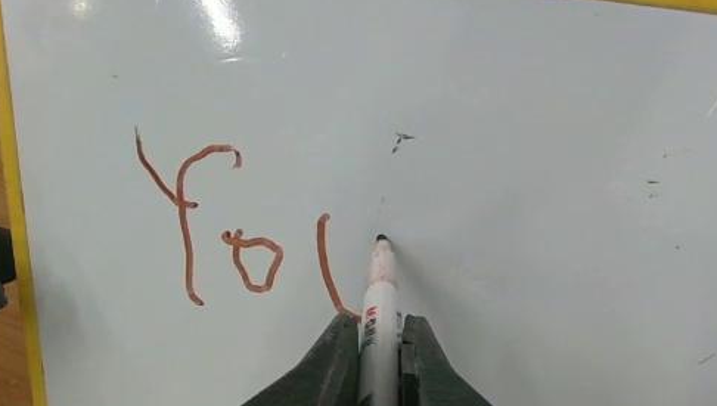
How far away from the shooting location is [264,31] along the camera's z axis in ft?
0.620

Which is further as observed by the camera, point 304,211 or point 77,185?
point 77,185

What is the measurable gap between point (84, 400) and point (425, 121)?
0.567ft

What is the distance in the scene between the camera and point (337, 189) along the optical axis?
0.196 metres

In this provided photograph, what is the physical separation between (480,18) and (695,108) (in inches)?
2.43

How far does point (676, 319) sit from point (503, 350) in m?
0.052

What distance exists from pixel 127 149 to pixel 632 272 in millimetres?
161

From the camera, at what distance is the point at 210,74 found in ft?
0.647

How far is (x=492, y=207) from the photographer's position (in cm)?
18.3

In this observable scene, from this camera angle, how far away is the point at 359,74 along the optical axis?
0.606 feet

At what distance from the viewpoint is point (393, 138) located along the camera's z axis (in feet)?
0.612

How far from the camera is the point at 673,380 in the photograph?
0.594ft

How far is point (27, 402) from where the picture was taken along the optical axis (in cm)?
37.4

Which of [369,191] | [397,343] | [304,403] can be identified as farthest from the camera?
[369,191]

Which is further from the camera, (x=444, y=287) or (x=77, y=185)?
(x=77, y=185)

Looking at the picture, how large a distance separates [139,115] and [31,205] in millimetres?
57

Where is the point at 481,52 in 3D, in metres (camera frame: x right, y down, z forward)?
(0.034, -0.041, 0.173)

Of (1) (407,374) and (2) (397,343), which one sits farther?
(2) (397,343)

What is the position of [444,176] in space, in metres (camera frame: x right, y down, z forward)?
(0.026, -0.008, 0.185)

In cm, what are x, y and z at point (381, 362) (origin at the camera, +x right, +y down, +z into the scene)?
(0.5, 3.1, 12.3)

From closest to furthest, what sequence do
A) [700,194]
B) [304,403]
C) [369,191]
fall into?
[304,403] → [700,194] → [369,191]

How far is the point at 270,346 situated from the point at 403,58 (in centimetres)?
10.6

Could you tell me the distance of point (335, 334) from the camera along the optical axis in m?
0.129
